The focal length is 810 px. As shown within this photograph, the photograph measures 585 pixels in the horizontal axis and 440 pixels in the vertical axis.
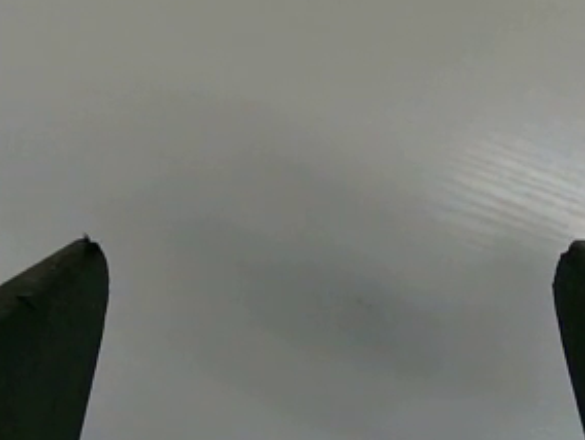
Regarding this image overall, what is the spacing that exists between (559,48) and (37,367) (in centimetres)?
32.0

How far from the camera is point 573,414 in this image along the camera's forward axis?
0.370 metres

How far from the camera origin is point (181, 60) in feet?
1.397

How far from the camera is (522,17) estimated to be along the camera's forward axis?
14.90 inches

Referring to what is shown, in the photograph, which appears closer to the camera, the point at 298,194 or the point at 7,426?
the point at 7,426

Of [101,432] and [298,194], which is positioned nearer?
[298,194]

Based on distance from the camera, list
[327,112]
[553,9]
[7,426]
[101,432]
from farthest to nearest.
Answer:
1. [101,432]
2. [327,112]
3. [553,9]
4. [7,426]

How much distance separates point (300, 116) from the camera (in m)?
0.408

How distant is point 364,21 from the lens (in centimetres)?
40.0

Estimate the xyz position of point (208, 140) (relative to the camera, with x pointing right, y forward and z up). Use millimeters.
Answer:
(-43, 421, 41)

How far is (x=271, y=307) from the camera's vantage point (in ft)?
1.346

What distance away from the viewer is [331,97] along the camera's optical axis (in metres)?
0.404

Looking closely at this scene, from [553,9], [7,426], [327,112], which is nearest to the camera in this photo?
[7,426]

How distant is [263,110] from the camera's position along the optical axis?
413 mm

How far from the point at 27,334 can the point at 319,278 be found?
0.965 feet

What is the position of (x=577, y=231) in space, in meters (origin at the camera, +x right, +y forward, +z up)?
(0.133, 0.370, -0.005)

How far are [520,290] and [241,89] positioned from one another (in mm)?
171

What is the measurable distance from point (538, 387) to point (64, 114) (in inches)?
11.09

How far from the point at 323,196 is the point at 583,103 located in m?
0.134

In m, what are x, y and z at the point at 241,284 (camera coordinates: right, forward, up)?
(-0.025, 0.415, -0.032)

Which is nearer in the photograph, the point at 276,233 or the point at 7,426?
the point at 7,426

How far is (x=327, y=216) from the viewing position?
0.403 metres
